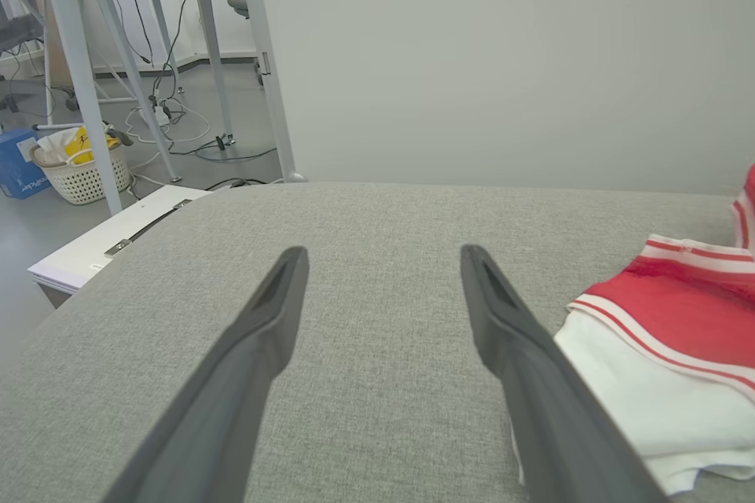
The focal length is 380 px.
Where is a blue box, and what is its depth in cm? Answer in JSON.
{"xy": [21, 179], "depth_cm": 126.3}
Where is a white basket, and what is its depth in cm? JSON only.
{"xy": [74, 179], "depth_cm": 118.6}
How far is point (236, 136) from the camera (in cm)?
164.7
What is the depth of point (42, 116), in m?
1.992
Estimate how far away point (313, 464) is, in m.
0.181
